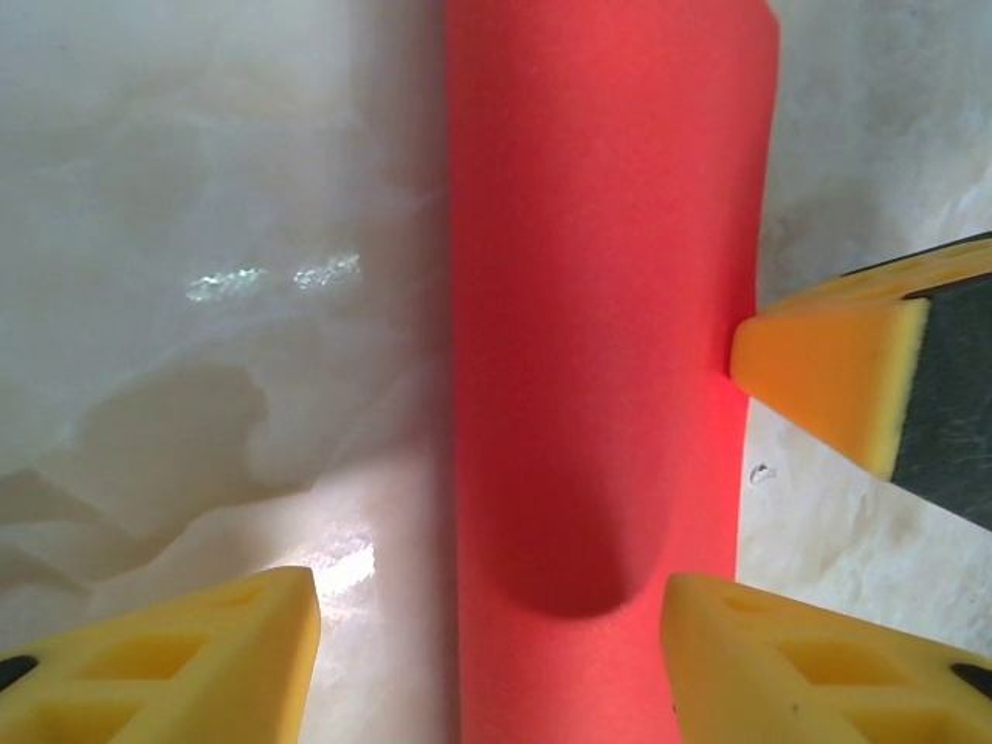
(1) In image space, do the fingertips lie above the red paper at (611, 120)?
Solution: no
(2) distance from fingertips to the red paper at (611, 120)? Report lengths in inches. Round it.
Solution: 3
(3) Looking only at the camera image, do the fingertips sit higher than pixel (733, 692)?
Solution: yes
